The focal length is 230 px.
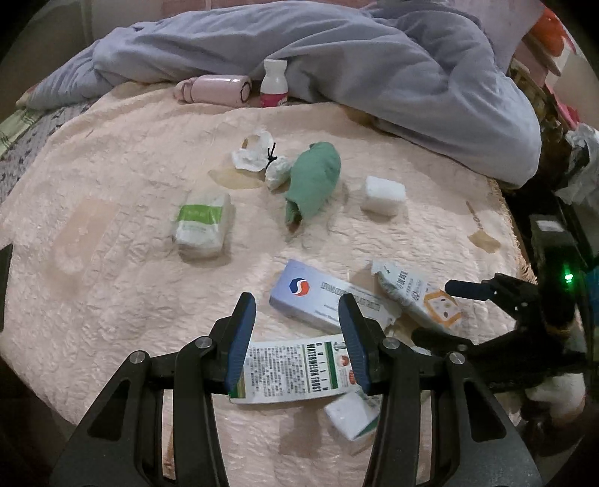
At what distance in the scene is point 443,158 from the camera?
12.59 inches

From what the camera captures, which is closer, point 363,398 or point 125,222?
point 363,398

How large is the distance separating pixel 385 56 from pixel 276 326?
1.301ft

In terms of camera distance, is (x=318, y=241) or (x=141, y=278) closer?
(x=141, y=278)

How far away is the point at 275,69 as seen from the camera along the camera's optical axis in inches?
12.04

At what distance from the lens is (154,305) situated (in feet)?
0.61

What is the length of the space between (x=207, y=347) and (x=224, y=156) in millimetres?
288

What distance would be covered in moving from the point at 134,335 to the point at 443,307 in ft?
0.96

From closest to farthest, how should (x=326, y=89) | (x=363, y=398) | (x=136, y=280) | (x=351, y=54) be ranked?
(x=363, y=398) → (x=136, y=280) → (x=351, y=54) → (x=326, y=89)

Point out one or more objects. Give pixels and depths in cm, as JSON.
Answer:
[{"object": "flat white-and-green cardboard box", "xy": [288, 371], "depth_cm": 15.4}, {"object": "pale pink quilted bed", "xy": [112, 232], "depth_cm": 21.3}]

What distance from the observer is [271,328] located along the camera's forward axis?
0.20 metres

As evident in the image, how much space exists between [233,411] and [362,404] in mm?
103

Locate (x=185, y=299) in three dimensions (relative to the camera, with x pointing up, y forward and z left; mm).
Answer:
(-52, 197, 105)

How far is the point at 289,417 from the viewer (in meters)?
0.15

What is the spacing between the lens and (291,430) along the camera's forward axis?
5.70 inches

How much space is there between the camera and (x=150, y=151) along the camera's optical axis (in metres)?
0.28

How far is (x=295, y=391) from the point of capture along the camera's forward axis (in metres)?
0.14

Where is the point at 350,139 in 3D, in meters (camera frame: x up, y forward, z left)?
(0.177, 0.352, -0.092)
